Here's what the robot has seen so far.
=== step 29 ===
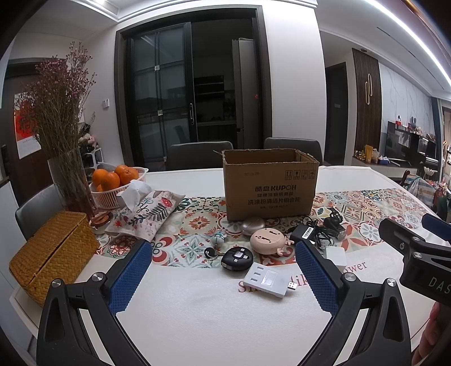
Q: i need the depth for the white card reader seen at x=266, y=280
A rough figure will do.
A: around 25 cm
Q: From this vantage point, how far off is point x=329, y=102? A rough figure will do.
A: around 280 cm
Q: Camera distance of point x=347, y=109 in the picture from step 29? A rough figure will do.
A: around 221 cm
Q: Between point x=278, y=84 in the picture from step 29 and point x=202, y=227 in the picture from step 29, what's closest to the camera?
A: point x=202, y=227 in the picture from step 29
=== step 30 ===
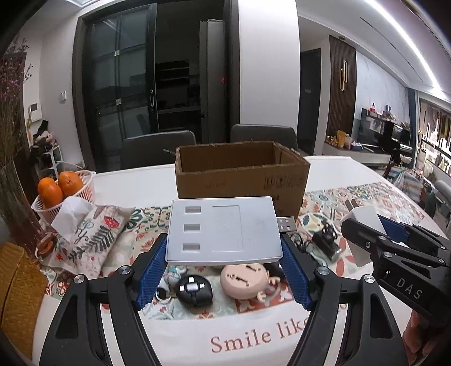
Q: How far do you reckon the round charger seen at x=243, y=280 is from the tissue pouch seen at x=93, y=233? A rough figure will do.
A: around 28 cm
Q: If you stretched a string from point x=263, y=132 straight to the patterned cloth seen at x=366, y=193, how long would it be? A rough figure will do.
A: around 59 cm
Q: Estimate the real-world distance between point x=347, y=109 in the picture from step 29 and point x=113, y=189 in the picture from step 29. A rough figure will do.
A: around 339 cm
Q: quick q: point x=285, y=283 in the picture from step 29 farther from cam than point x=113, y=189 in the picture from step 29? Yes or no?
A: no
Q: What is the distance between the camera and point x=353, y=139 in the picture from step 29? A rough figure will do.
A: around 217 cm
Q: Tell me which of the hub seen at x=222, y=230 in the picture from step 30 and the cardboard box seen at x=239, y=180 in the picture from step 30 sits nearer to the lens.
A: the hub
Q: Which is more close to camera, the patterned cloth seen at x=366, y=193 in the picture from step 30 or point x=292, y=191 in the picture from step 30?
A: point x=292, y=191 in the picture from step 30
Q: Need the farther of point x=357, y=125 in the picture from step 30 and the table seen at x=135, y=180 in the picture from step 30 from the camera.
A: point x=357, y=125 in the picture from step 30
